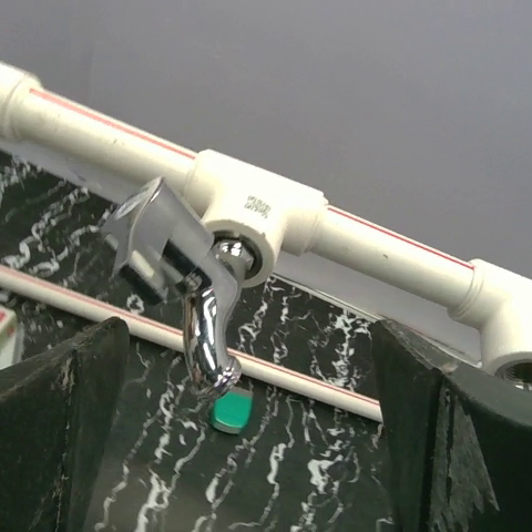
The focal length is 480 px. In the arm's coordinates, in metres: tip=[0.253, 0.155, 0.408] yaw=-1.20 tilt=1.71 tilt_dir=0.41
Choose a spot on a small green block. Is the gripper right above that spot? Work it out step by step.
Small green block: at (232, 409)
Spot straight below the gripper: (229, 371)
Error right in the image ≈ 0.078 m
Error up in the image ≈ 0.212 m (as if seen from straight overhead; perspective puts the point's pixel below the landing spot)
Image right, in the arm's axes = (cos(yaw), sin(yaw)) = (cos(-1.20), sin(-1.20)) = (0.362, -0.932)
Image up, in the arm's axes = (-sin(yaw), cos(yaw)) = (0.932, 0.362)
Move = error right × image right + error up × image up = 0.078 × (0.362, -0.932) + 0.212 × (0.932, 0.362) = (0.226, 0.004) m
New position = tip + move = (0.253, 0.155) + (0.226, 0.004) = (0.479, 0.159) m
Distance to move = √(0.226² + 0.004²) = 0.226 m
Lined up (within 0.02 m)? 0.226 ≥ 0.02, so no
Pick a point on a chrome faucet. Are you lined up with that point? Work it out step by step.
Chrome faucet: at (183, 261)
Spot straight below the gripper: (229, 371)
Error right in the image ≈ -0.024 m
Error up in the image ≈ 0.024 m
Image right, in the arm's axes = (cos(yaw), sin(yaw)) = (cos(-1.20), sin(-1.20)) = (0.362, -0.932)
Image up, in the arm's axes = (-sin(yaw), cos(yaw)) = (0.932, 0.362)
Move = error right × image right + error up × image up = -0.024 × (0.362, -0.932) + 0.024 × (0.932, 0.362) = (0.014, 0.031) m
New position = tip + move = (0.253, 0.155) + (0.014, 0.031) = (0.267, 0.186) m
Distance to move = √(0.014² + 0.031²) = 0.034 m
Lined up (within 0.02 m)? 0.034 ≥ 0.02, so no
